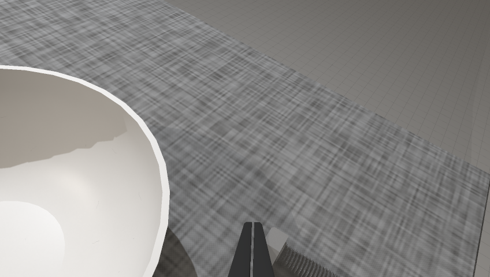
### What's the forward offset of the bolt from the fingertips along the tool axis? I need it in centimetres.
5.8

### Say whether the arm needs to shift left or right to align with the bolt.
right

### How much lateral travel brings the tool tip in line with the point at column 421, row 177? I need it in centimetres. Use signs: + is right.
12.3

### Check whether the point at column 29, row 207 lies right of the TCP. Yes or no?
no

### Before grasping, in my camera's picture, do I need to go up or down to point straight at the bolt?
down

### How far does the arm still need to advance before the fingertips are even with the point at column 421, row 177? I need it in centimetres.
14.2

